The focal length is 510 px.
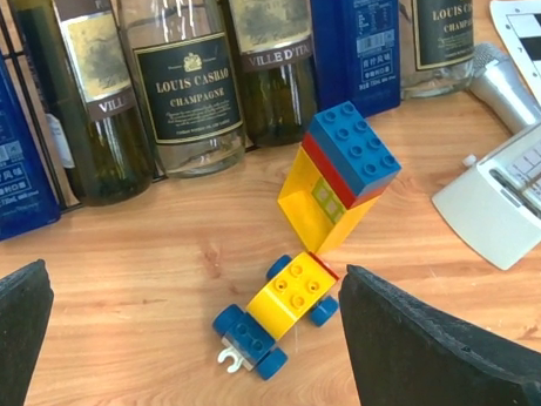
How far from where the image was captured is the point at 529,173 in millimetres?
438

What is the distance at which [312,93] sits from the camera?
47.1 centimetres

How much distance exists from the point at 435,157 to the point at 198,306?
0.949 feet

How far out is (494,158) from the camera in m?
0.46

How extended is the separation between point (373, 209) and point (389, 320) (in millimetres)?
392

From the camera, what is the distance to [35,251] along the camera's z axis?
417 millimetres

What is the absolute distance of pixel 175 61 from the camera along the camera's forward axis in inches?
15.19

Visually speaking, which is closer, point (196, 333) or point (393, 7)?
point (196, 333)

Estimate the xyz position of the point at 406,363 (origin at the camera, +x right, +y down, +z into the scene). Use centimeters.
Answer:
(2.7, 3.3, 10.8)

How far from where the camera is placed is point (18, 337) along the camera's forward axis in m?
0.11

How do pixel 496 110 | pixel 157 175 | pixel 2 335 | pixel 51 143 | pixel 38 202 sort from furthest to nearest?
1. pixel 496 110
2. pixel 157 175
3. pixel 51 143
4. pixel 38 202
5. pixel 2 335

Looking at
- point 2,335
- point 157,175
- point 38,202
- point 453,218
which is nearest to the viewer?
point 2,335

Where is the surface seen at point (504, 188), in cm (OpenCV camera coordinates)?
(19.4, -1.2, 45.7)

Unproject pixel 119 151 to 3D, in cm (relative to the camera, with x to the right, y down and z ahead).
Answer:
(-12.2, -4.1, 39.7)

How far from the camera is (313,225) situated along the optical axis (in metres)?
0.44

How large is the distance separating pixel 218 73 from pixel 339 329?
0.23m

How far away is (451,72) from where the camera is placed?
1.681ft

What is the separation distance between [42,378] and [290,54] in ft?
1.09

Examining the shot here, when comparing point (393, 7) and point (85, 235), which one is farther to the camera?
point (393, 7)

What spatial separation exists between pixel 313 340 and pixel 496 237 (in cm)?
18.9

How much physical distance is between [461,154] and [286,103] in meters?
0.21

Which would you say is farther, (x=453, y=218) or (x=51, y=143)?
(x=453, y=218)

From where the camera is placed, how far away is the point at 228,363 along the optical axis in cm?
40.6
